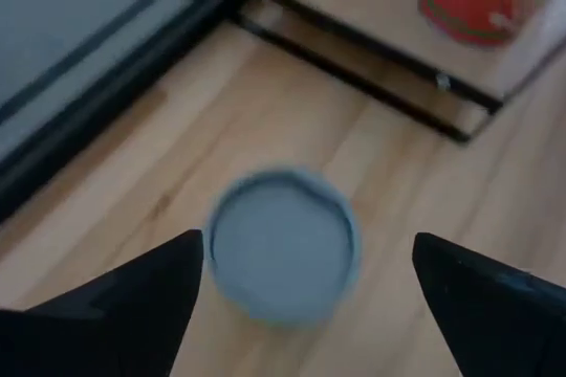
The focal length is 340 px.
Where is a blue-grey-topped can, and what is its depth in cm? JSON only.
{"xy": [281, 236], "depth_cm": 14.1}
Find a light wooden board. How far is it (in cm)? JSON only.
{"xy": [244, 111], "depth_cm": 23.0}
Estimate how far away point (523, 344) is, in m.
0.066
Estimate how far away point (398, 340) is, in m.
0.176
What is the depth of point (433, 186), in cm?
21.3
